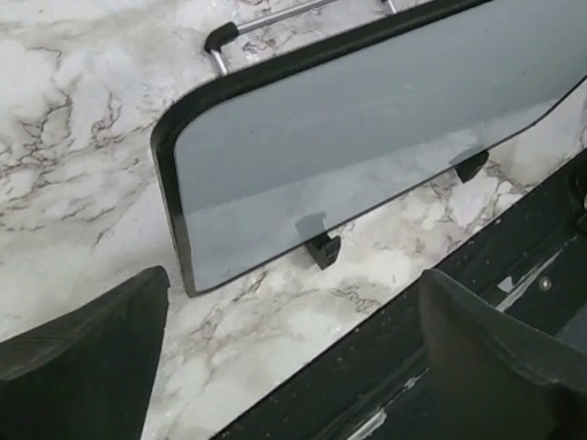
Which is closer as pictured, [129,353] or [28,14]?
[129,353]

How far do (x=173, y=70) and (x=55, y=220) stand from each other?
11.6cm

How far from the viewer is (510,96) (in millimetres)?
301

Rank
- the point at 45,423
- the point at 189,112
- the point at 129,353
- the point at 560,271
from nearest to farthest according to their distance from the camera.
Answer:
the point at 45,423 → the point at 129,353 → the point at 189,112 → the point at 560,271

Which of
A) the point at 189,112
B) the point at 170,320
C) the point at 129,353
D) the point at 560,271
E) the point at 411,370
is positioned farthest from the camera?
the point at 560,271

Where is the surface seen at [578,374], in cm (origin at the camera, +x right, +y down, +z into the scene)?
(4.0, 2.2, 7.2)

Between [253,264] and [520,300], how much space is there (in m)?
0.255

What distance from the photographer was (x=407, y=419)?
39.6cm

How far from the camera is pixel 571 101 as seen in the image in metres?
0.490

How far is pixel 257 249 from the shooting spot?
30.3 centimetres

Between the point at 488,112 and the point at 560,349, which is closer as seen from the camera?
the point at 560,349

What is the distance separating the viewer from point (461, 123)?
0.992 feet

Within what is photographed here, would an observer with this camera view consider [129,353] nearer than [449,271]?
Yes

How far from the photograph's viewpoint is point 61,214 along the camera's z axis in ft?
1.013

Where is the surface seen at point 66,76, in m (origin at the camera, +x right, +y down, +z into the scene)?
(-0.133, -0.084, 0.312)

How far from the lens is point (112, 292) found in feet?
0.405

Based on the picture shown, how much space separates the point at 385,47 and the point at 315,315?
8.79 inches

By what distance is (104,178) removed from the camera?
1.046ft

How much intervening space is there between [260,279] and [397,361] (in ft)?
0.420

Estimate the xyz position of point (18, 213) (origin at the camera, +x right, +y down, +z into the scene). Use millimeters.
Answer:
(-154, -4, 300)

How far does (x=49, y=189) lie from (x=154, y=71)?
0.313 ft

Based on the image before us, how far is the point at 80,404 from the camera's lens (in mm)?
95

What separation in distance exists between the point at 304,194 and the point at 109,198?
0.126 metres
